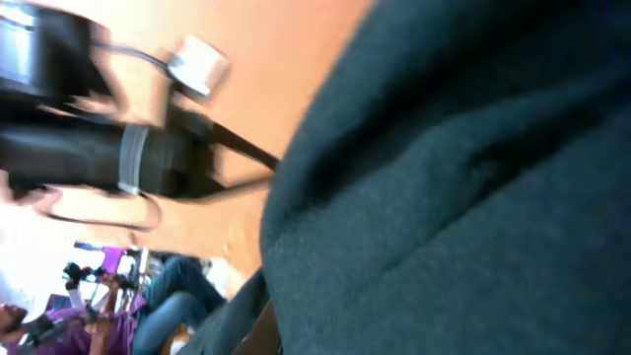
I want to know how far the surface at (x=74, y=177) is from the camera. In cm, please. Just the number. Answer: 23.7
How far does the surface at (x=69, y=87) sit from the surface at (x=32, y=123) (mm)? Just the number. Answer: 38
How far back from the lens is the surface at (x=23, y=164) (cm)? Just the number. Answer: 22.6
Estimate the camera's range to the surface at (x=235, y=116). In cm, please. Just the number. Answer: 72.9
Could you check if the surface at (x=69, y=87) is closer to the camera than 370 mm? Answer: yep
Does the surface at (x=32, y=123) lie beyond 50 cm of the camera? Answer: nope
